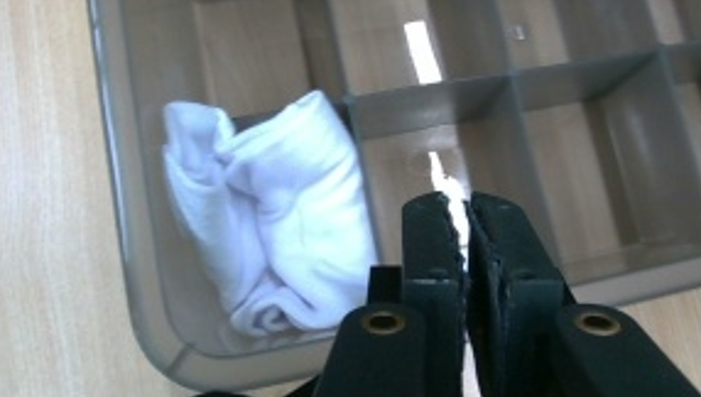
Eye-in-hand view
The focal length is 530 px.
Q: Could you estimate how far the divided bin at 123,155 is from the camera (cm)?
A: 15.3 cm
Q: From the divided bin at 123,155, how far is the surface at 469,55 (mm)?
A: 149 mm
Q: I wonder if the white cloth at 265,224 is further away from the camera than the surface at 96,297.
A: no
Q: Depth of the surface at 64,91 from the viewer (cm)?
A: 24.3 cm
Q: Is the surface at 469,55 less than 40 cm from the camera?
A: yes
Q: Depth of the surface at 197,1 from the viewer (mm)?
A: 245 mm
